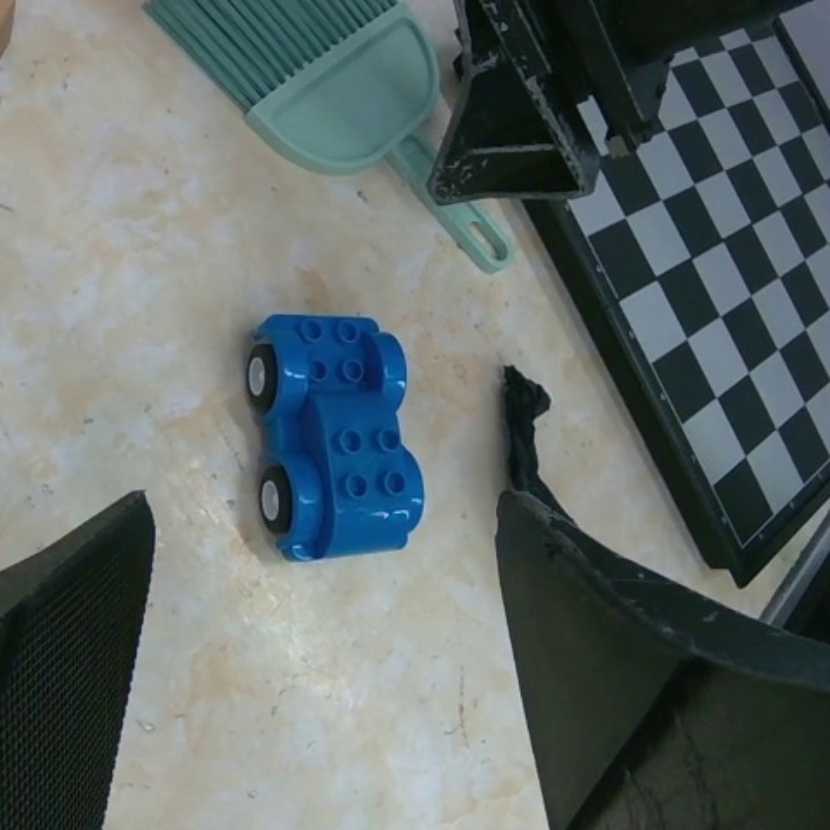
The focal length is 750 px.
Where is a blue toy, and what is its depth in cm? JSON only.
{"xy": [336, 438], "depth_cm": 26.8}
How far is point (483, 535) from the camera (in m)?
0.335
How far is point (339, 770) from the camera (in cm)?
28.1
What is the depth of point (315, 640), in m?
0.289
